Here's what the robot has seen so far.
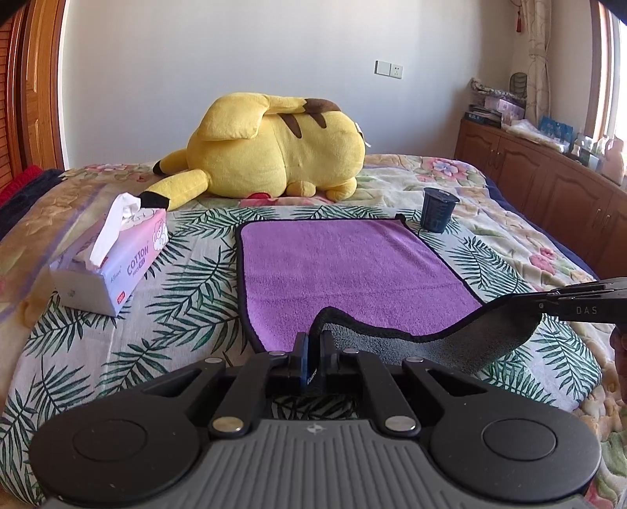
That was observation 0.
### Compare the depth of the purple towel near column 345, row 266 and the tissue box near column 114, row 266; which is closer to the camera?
The tissue box

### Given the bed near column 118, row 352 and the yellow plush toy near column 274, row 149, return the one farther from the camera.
The yellow plush toy

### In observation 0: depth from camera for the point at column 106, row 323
Around 23.3 cm

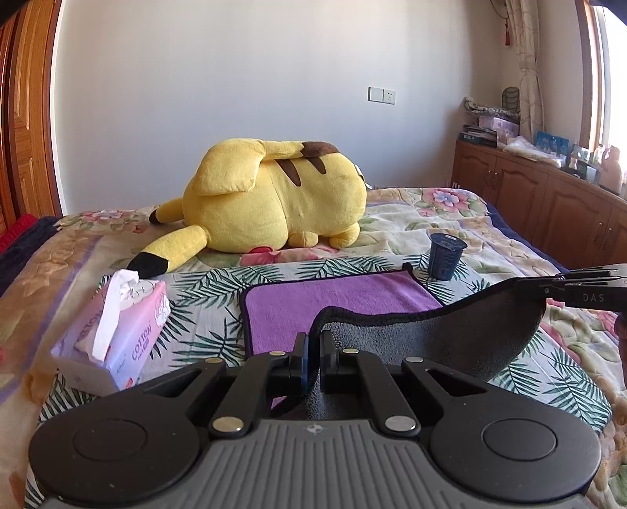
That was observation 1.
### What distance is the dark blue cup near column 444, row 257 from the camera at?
Around 45.4 cm

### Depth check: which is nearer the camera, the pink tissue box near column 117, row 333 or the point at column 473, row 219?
The pink tissue box near column 117, row 333

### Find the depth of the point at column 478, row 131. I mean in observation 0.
Around 144.8 cm

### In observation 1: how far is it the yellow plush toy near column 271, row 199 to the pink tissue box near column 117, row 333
Around 37.7 cm

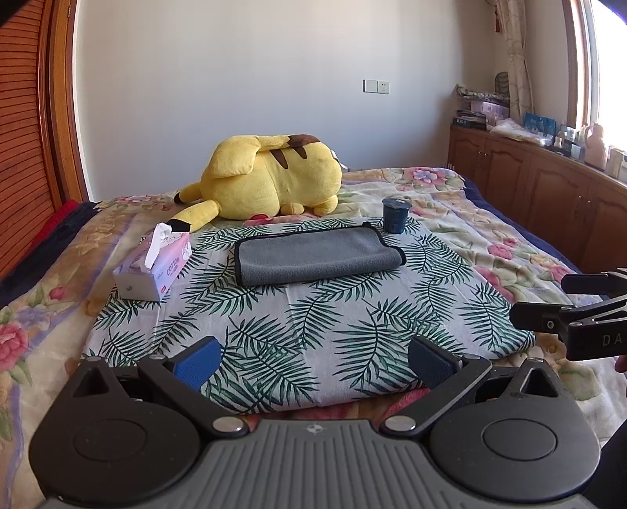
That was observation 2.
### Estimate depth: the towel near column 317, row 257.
Around 52.2 cm

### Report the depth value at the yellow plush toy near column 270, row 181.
Around 72.2 cm

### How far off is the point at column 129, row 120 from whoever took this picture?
Around 131.6 cm

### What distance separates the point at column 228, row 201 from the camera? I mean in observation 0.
Around 52.6 cm

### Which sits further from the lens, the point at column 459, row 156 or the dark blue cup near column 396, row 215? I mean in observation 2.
The point at column 459, row 156

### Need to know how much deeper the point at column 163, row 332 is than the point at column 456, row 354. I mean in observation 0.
Around 3.9 cm

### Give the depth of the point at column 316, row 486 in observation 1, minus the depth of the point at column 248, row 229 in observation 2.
-60.2 cm

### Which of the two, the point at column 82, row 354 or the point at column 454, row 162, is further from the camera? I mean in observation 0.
The point at column 454, row 162

